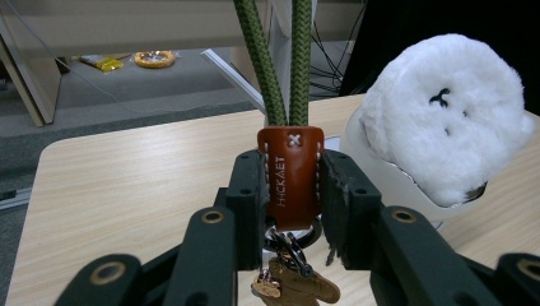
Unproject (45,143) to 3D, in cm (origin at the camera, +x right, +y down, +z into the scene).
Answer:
(-99.8, -4.3, 121.6)

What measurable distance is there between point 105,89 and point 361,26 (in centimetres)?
146.0

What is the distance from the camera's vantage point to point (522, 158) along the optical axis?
16.28 inches

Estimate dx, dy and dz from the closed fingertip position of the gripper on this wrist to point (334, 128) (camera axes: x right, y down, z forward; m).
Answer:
(0.088, -0.046, 0.308)

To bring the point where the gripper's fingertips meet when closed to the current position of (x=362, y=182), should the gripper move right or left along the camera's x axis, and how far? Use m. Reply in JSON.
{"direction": "right", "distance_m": 0.017}

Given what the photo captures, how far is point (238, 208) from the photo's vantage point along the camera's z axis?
7.4cm

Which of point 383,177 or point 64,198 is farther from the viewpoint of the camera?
point 64,198

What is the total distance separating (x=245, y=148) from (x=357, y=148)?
0.523 ft

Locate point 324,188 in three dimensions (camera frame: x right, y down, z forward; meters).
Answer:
(0.019, 0.012, 0.095)

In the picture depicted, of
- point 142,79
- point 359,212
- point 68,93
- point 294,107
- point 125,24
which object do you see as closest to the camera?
point 359,212

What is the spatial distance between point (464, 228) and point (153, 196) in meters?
0.330

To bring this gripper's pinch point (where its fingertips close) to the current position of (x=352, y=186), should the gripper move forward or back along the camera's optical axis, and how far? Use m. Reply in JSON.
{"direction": "back", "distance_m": 0.036}

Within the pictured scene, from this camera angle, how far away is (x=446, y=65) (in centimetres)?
22.4

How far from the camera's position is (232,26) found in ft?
4.726

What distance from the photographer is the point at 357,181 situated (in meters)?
0.081

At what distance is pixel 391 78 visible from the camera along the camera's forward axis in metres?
0.216

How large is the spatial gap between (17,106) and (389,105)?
1818 millimetres

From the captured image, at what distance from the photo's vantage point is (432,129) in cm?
22.3

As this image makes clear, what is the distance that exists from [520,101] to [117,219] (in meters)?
0.372

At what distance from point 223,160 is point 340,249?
10.56 inches

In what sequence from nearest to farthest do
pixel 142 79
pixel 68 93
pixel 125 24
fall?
pixel 125 24 → pixel 68 93 → pixel 142 79

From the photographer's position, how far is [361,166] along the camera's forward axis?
0.240 metres

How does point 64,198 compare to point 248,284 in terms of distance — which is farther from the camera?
point 64,198

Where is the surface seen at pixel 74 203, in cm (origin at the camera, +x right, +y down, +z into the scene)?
(-18.8, 4.8, 26.4)

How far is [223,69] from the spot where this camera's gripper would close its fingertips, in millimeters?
88

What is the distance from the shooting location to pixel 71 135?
4.186ft

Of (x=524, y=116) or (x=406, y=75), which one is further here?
(x=524, y=116)
